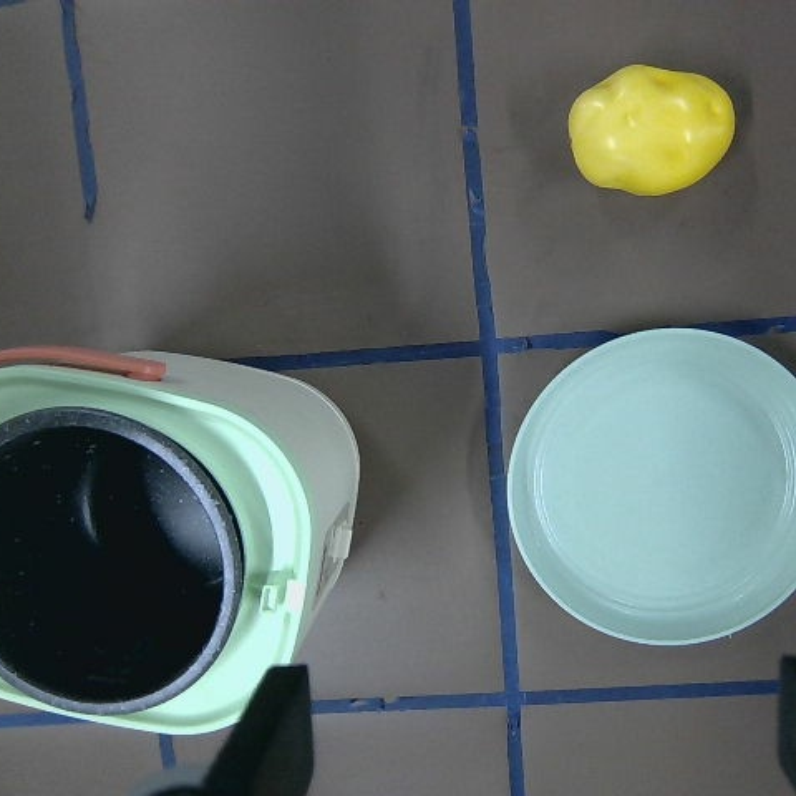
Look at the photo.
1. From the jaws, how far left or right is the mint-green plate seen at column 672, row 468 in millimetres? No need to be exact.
right: 108
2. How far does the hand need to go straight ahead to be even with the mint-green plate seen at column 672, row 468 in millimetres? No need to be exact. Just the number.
329
